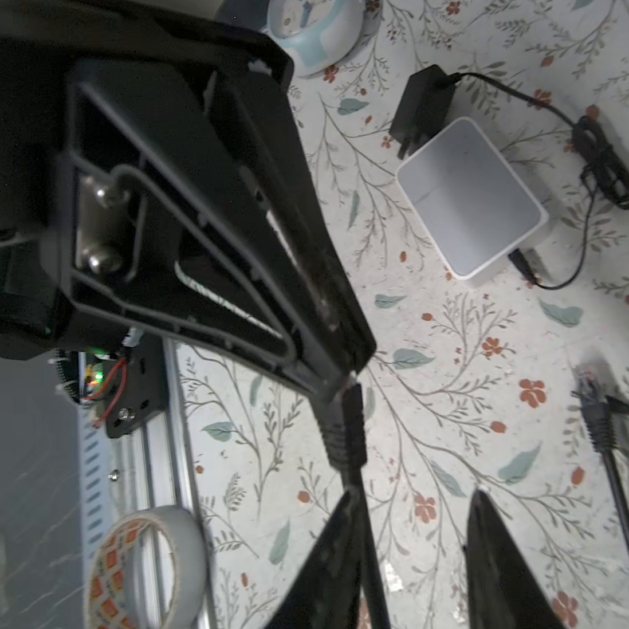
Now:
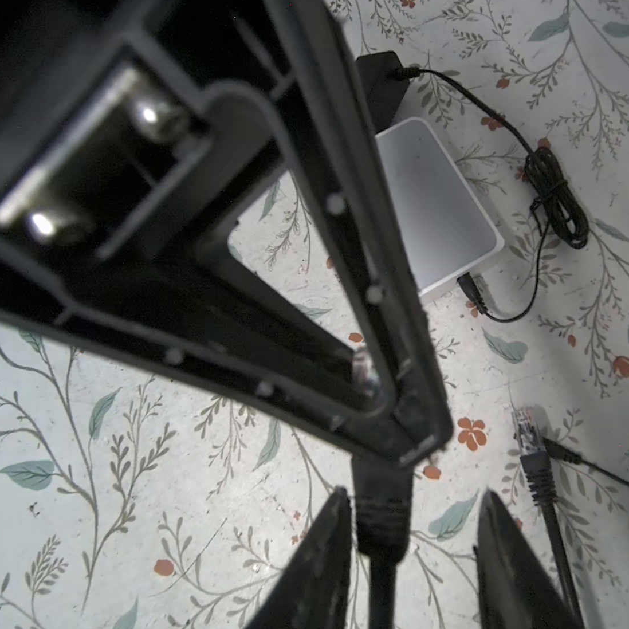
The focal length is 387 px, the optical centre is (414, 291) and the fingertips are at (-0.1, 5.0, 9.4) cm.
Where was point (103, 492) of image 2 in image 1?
[262, 443]
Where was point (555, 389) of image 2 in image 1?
[614, 348]
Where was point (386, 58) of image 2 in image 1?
[431, 71]
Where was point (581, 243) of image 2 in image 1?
out of view
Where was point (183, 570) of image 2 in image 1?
[316, 499]
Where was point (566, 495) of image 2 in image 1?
[627, 447]
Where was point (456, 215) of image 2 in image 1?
[503, 198]
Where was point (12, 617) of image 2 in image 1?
[218, 524]
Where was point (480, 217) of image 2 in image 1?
[524, 196]
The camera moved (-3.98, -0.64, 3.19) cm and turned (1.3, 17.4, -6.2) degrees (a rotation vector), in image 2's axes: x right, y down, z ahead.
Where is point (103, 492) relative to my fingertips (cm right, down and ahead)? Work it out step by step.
Same point in image 1: (262, 443)
Lens distortion: small
With the camera's turn undone = (262, 443) rotated by (-1.3, -17.4, 6.2) degrees = (79, 457)
Shift in y = 457 - 492 = -35 px
Pixels from centre = 457 - 291 = 166 px
Depth = (focal length * move down - pixels from centre * move ahead) / shift = (387 * (-0.64) - 166 * 3.19) / (-35) = (-247.68 - 529.54) / (-35) = -777.22 / (-35) = 22.2 cm
Right of the camera ~ -17.9 cm
Down from the camera ~ 10.9 cm
From the fingertips = (right, down, depth) - fingertips = (-17.9, 10.9, 22.2) - (-0.1, 5.0, 9.4) = (-17.8, 5.9, 12.8) cm
If I closed now, would that point be between the fingertips? no
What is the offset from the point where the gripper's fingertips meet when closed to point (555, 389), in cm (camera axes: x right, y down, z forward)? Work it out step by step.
Same point in image 1: (614, 348)
Lens distortion: small
With the camera's turn undone = (614, 348) rotated by (-1.3, -17.4, 6.2) degrees = (476, 364)
Shift in x = 476 - 555 = -79 px
Pixels from centre = 476 - 414 = 62 px
Depth = (focal length * move right - pixels from centre * move ahead) / shift = (387 * (-3.98) - 62 * 3.19) / (-79) = (-1540.26 - 197.78) / (-79) = -1738.04 / (-79) = 22.0 cm
Right of the camera ~ 8.1 cm
Down from the camera ~ 5.3 cm
From the fingertips = (right, down, depth) - fingertips = (8.1, 5.3, 22.0) - (-0.1, 5.0, 9.4) = (8.2, 0.3, 12.6) cm
If I closed now, would that point be between the fingertips? no
